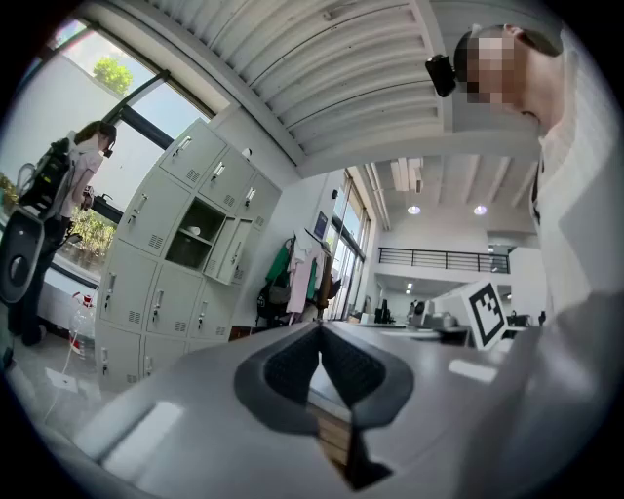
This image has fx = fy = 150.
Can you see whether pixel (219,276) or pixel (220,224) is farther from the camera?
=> pixel (220,224)
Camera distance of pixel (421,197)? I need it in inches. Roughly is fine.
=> approximately 163 inches
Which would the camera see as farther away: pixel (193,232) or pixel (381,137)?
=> pixel (381,137)
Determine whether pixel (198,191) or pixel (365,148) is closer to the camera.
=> pixel (198,191)
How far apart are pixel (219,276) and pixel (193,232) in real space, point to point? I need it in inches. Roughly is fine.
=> approximately 14 inches
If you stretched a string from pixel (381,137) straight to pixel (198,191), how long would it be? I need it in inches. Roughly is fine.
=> approximately 66 inches
